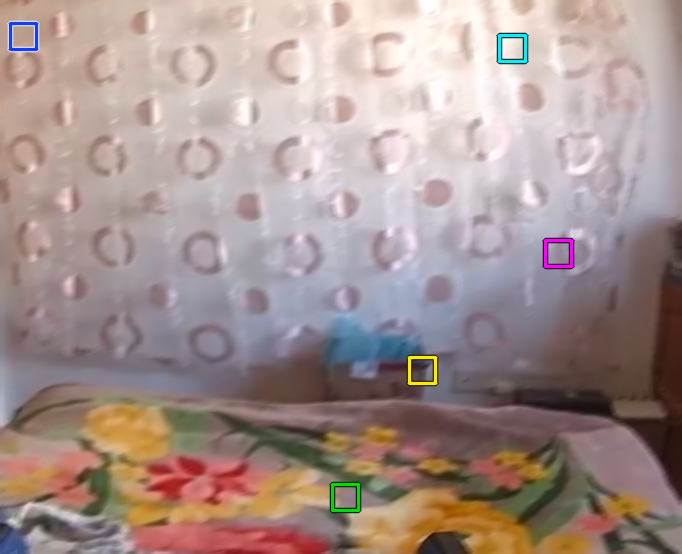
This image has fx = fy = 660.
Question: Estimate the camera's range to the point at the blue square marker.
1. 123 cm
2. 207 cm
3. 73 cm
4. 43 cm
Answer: 2. 207 cm

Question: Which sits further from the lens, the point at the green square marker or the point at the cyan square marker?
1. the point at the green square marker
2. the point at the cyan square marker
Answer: 2. the point at the cyan square marker

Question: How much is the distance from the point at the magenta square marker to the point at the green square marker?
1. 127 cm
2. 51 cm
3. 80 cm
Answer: 1. 127 cm

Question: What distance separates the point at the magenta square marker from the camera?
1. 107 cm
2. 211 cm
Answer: 2. 211 cm

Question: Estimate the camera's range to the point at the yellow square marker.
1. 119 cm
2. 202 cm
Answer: 2. 202 cm

